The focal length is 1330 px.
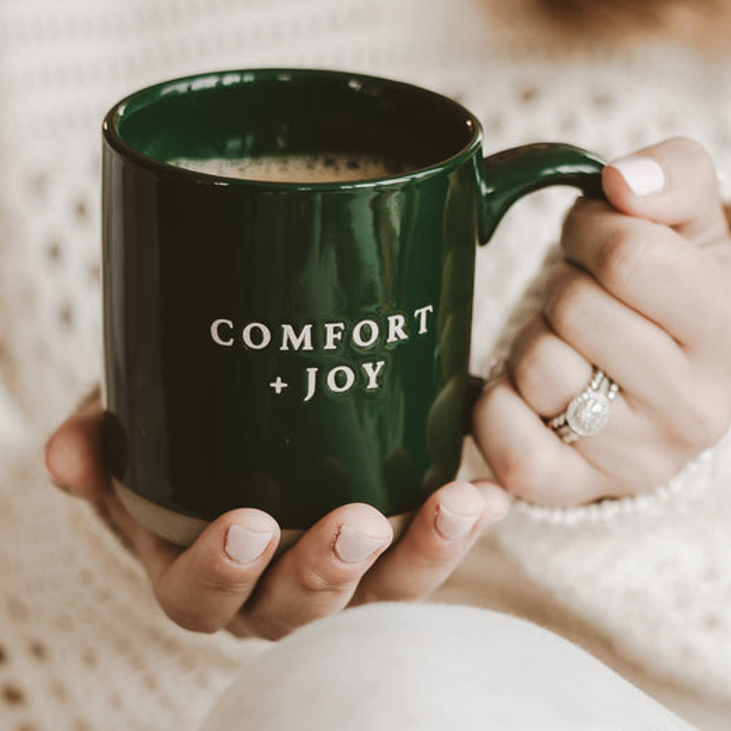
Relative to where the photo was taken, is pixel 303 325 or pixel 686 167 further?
pixel 686 167

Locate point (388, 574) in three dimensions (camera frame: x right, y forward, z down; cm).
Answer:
(1, 42, 7)

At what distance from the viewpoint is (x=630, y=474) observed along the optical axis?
46 cm

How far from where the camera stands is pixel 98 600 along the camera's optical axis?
0.52 metres

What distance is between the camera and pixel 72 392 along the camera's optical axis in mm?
683

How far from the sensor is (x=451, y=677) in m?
0.32

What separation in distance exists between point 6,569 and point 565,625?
25 cm

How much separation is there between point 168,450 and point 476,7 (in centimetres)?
42

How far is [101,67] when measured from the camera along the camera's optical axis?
717 millimetres

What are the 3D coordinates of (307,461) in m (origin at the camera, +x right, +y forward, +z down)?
(-0.02, 0.37, 0.03)

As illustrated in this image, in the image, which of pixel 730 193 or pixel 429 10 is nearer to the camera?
pixel 730 193

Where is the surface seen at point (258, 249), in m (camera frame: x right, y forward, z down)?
(-0.03, 0.34, -0.03)

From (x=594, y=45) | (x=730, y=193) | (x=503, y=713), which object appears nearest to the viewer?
(x=503, y=713)

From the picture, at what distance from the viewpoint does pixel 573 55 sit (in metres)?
0.71

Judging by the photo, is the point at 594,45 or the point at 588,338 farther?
the point at 594,45

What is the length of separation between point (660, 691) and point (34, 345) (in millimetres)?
380

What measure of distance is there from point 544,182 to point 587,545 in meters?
0.17

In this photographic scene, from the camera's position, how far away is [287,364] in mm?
350

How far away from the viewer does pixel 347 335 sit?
35cm

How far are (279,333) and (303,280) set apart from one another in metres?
0.02

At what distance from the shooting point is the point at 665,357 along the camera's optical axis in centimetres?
43

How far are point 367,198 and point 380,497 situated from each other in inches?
3.8

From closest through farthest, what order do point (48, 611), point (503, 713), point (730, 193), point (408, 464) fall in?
point (503, 713), point (408, 464), point (730, 193), point (48, 611)
